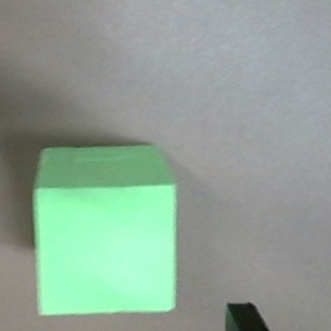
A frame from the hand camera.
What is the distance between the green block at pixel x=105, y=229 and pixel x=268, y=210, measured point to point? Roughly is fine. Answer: about 0.11 meters
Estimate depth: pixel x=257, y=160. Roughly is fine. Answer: about 0.31 meters
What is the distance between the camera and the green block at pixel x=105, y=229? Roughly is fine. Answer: about 0.25 meters
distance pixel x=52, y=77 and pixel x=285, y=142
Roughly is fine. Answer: about 0.13 meters
